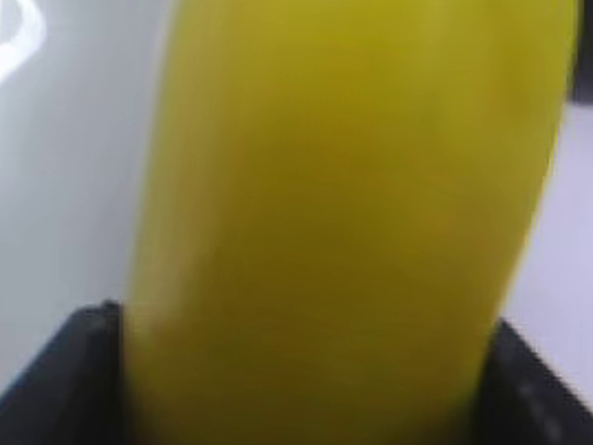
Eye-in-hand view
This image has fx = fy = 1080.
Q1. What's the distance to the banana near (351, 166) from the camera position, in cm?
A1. Around 7.8 centimeters.

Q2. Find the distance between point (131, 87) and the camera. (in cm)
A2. Around 26.8 centimeters.

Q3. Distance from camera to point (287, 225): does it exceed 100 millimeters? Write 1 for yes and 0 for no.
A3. 0

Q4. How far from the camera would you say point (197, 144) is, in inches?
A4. Around 3.3 inches.

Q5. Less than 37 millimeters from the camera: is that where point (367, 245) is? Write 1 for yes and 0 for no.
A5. 0

